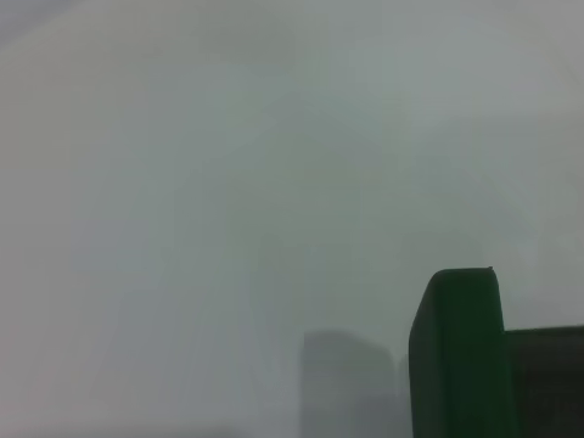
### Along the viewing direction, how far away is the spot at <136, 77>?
37.6 cm

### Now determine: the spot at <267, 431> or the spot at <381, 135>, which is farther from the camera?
The spot at <381, 135>

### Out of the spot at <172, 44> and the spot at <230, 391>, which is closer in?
The spot at <230, 391>

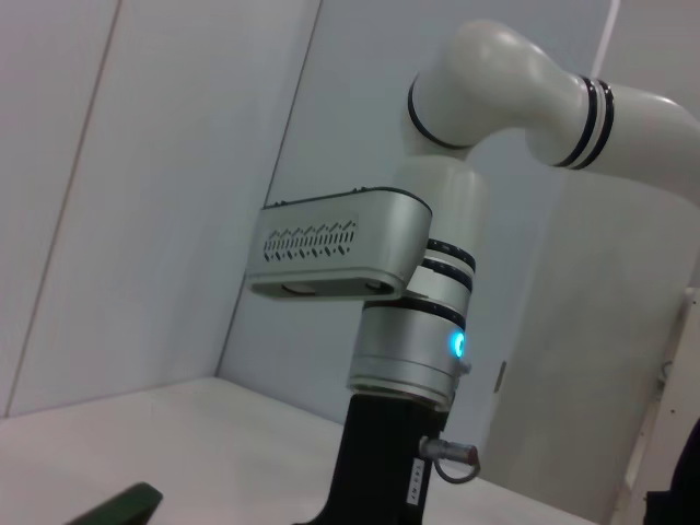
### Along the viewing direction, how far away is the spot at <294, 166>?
96.3 cm

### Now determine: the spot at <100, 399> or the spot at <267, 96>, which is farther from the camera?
The spot at <267, 96>

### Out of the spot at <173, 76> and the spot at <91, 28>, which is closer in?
The spot at <91, 28>

